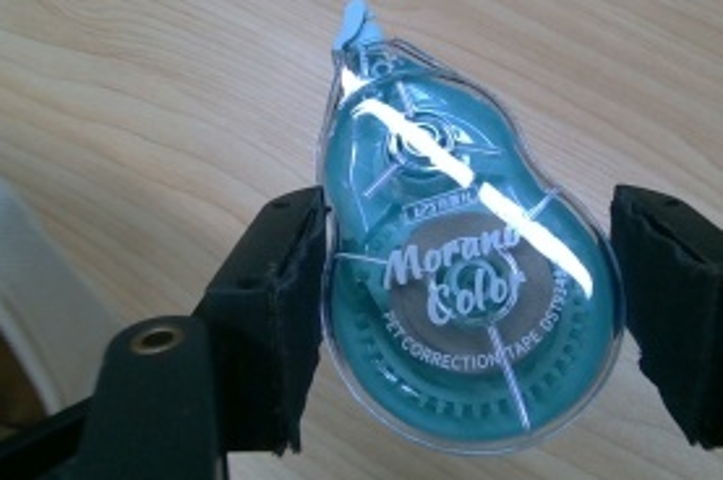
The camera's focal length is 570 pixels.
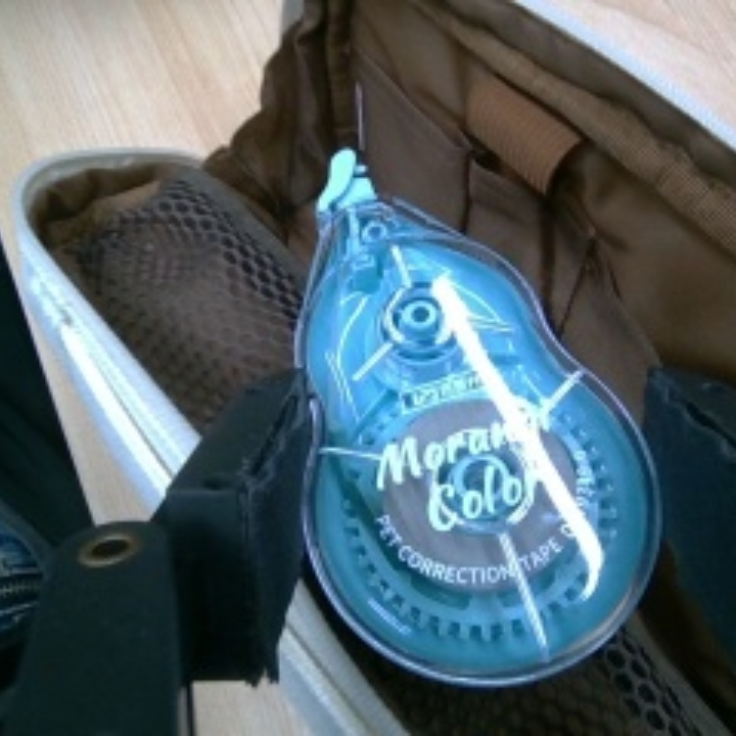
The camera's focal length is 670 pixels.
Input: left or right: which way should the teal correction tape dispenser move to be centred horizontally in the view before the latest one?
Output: Left.
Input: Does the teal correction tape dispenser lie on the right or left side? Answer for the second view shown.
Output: Right.
